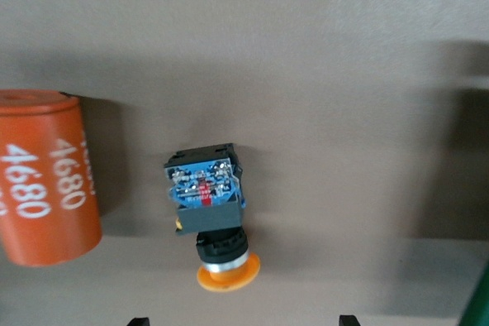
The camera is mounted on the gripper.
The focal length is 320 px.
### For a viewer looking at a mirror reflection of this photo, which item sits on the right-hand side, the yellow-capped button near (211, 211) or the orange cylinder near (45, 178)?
The orange cylinder.

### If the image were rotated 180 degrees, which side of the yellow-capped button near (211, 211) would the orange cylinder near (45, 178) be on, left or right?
Right.

